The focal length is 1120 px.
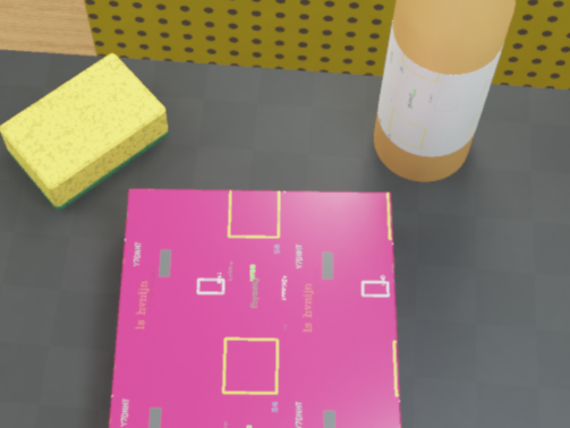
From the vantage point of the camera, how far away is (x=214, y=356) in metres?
0.752

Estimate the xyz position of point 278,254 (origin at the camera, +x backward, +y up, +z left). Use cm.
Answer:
(-78.7, -2.8, 0.5)

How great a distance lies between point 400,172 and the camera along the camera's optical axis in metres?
0.871

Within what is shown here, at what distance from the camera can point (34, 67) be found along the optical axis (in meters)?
0.916

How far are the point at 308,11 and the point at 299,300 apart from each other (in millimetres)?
730

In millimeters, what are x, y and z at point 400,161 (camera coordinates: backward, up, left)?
(-857, 40, -89)

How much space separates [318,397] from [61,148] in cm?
27.3

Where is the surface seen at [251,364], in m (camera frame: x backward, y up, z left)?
(-0.750, -0.100, 0.023)

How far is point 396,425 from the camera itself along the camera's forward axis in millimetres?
734

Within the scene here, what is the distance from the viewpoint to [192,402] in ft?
2.421

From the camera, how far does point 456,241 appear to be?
85.1 centimetres

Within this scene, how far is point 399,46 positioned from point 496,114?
18.3cm

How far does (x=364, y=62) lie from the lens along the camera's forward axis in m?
1.520

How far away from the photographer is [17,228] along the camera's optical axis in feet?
2.790

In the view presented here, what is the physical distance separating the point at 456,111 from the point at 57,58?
0.344m

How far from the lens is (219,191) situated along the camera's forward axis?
808mm
